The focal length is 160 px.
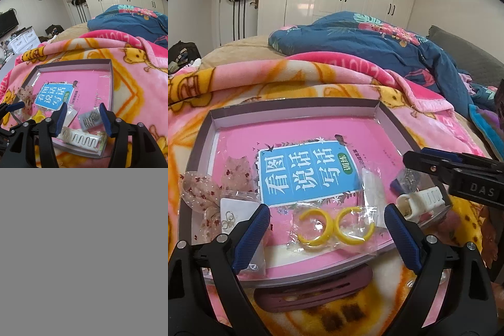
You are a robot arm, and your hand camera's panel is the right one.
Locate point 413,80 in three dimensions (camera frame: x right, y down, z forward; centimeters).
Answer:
(30.4, -33.5, 49.4)

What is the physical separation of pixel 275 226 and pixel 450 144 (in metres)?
0.38

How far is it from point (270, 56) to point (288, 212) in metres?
0.67

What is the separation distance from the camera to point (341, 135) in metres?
0.24

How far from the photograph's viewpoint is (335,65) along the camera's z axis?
333 millimetres

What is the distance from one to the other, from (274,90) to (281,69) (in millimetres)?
48

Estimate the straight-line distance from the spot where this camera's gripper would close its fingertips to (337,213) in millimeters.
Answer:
17

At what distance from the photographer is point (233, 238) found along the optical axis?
6.1cm

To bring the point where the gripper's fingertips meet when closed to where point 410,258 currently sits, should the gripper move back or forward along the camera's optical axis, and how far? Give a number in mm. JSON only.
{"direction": "back", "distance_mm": 67}

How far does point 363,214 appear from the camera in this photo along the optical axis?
14.8 centimetres

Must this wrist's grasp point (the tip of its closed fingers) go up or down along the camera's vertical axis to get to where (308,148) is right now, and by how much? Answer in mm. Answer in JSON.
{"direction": "up", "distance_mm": 59}

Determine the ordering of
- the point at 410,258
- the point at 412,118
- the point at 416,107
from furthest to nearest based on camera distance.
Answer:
the point at 416,107
the point at 412,118
the point at 410,258

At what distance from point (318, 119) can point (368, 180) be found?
0.14 m

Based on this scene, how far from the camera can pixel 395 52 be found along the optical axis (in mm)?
380

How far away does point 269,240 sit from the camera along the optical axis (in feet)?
0.44

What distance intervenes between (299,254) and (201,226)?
0.10 m

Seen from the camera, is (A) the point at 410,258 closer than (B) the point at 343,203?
Yes

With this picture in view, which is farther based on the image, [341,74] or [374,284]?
[341,74]

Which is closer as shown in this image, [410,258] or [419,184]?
[410,258]

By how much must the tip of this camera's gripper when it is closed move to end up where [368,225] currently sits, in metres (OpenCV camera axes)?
(0.039, 0.021, 0.008)

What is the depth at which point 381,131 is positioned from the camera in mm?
279

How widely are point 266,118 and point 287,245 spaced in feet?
0.62

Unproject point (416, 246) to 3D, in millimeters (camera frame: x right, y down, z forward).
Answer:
(41, 39, 65)

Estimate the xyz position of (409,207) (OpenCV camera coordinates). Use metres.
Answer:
(0.078, 0.041, 0.151)

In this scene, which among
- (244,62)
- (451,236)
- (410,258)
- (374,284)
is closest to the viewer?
(410,258)

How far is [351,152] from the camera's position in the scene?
22.5cm

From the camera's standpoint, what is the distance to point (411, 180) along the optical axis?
0.631ft
